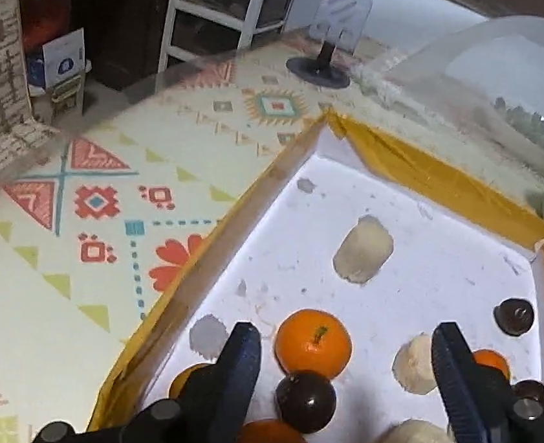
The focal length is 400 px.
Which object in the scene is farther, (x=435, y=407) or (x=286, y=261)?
(x=286, y=261)

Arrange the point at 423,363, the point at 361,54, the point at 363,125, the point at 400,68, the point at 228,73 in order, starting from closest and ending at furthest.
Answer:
the point at 423,363, the point at 363,125, the point at 228,73, the point at 400,68, the point at 361,54

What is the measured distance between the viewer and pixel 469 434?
2.80 inches

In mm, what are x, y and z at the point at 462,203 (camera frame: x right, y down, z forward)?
(159, -16, 305)

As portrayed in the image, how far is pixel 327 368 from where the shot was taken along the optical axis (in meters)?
0.174

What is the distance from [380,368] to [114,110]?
292 millimetres

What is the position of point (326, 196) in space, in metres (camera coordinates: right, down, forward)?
(0.041, -0.019, 0.296)

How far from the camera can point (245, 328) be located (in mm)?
111

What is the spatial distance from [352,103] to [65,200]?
1.051 ft

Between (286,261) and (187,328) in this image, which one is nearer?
(187,328)

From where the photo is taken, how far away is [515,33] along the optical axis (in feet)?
1.373

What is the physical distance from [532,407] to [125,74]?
1.834m

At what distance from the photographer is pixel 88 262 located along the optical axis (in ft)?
0.699

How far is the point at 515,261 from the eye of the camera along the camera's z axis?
29.4 cm

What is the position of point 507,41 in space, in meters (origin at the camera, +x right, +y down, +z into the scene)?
(0.305, -0.249, 0.426)

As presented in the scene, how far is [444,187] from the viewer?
306 mm

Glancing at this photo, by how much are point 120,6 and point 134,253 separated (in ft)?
5.200

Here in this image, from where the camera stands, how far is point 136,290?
20.9cm

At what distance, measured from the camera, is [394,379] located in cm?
19.9

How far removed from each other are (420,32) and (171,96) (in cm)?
70.2

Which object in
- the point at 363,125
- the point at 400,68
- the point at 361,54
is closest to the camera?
the point at 363,125

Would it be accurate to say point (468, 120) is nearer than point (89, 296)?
No

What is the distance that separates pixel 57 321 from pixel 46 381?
33mm
